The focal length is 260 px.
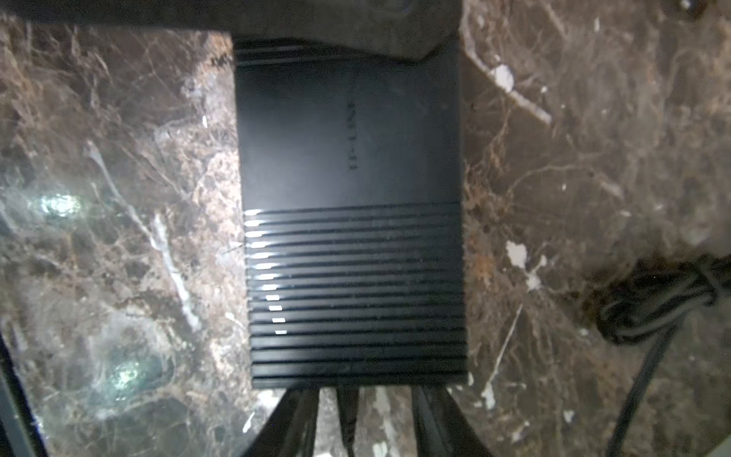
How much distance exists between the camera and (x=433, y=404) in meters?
0.070

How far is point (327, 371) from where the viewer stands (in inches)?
2.99

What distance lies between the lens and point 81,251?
0.107 m

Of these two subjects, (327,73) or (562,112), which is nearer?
(327,73)

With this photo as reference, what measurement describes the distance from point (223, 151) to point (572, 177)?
138 mm

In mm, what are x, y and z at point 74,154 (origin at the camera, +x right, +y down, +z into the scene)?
(-118, -28, 104)

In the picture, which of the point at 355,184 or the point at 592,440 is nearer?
the point at 355,184

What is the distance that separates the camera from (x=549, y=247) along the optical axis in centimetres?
10.2

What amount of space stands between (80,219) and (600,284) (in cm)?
21.3

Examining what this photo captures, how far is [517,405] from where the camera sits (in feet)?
0.349

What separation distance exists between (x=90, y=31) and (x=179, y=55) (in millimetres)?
36

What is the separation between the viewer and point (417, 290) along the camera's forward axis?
0.245 ft

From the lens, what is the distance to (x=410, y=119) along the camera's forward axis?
0.247ft

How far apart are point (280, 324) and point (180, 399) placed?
7.7cm

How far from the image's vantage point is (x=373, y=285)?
7.5 cm

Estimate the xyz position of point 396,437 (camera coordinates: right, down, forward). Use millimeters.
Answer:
(13, 83, 108)

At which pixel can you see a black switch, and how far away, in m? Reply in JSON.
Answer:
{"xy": [351, 222], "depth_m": 0.075}
